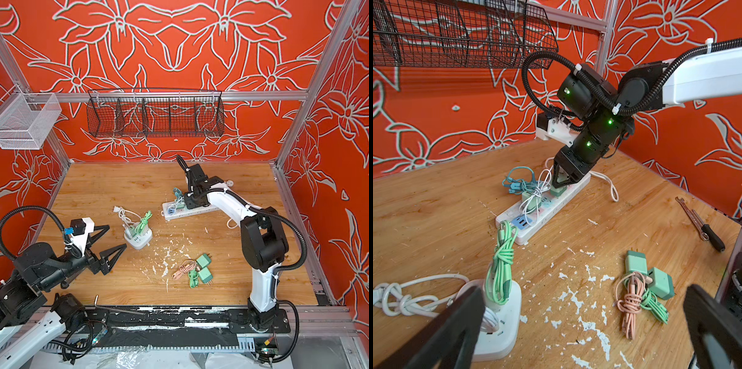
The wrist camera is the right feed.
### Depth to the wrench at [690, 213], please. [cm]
58.8

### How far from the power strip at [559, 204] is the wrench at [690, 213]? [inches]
15.9

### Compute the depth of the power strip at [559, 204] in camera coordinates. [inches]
20.7

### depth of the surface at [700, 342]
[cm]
7.8

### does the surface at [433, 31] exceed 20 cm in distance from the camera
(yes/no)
yes

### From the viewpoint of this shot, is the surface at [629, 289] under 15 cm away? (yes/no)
no

